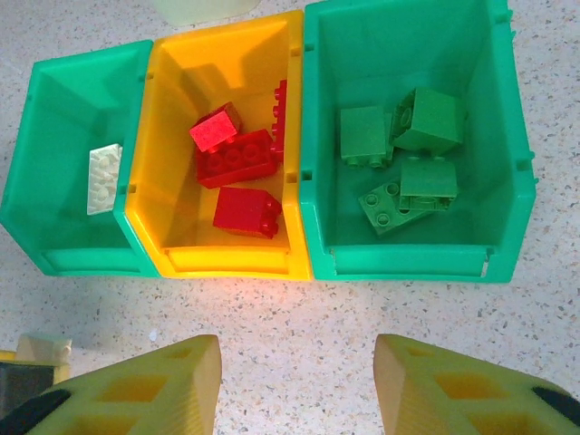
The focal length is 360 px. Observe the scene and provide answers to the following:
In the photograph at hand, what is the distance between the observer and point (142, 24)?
39.5 centimetres

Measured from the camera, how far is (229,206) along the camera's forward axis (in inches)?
10.52

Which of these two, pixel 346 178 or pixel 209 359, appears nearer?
pixel 209 359

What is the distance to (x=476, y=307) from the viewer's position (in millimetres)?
238

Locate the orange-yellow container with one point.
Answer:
(181, 82)

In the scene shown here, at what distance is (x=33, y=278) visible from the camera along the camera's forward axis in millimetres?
351

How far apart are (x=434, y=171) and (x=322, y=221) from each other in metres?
0.081

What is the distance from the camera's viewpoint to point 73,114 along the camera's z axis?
1.078 feet

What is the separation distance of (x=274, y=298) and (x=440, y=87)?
21.1 cm

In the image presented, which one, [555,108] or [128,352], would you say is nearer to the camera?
[555,108]

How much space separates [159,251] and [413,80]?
237 mm

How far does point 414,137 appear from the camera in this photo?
0.802 ft

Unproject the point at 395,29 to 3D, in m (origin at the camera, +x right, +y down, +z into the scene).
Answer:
(0.073, -0.134, 0.245)

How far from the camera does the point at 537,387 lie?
6.2 centimetres

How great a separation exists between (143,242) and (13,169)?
0.134 meters

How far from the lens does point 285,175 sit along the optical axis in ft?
0.692

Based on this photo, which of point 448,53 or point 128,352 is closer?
point 448,53

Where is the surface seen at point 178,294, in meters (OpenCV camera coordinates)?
(-0.097, 0.063, 0.303)
